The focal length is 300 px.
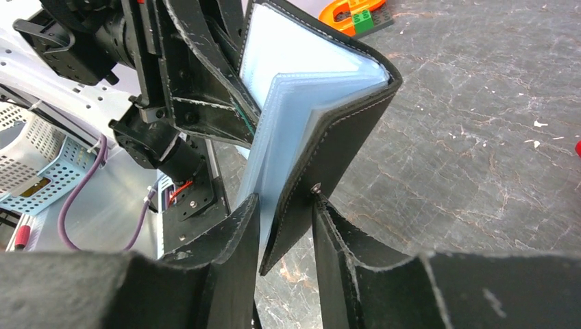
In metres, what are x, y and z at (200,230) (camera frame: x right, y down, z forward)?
(-0.128, 0.094, 0.428)

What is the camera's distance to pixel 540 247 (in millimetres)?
238

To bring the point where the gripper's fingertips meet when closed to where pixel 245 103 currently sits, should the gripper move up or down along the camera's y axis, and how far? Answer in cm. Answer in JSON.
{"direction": "up", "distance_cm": 5.3}

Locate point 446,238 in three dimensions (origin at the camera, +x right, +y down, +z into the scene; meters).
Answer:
(0.146, 0.068, 0.274)

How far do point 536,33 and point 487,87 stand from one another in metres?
0.096

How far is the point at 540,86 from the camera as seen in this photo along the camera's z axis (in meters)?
0.318

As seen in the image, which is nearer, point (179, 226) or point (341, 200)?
point (341, 200)

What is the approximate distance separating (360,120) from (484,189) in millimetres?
231

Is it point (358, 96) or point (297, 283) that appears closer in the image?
point (358, 96)

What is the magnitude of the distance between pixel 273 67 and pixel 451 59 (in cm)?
34.6

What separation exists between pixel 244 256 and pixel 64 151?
77.0 centimetres

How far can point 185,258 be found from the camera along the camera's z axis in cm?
7.1

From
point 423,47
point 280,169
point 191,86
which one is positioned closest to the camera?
point 280,169

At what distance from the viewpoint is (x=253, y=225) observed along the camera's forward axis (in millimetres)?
115

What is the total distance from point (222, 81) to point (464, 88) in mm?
321

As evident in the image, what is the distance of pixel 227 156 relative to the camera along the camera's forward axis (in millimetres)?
509

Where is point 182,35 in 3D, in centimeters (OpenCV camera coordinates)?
(-6.1, -7.5, 16.9)

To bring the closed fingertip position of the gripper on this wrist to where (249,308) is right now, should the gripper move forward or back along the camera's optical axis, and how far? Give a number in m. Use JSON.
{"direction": "back", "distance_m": 0.041}

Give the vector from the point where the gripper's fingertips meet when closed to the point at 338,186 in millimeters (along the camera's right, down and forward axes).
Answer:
(62, 9, 215)

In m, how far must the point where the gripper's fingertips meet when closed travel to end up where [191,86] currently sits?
0.108

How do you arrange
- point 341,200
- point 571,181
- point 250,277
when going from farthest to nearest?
point 341,200 → point 571,181 → point 250,277

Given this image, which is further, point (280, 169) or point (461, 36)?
point (461, 36)

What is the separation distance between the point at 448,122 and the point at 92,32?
374 mm

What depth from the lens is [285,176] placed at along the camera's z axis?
5.21 inches

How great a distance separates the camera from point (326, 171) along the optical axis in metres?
0.132

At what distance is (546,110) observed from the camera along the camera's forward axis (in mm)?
299

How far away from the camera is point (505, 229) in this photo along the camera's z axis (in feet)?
0.839
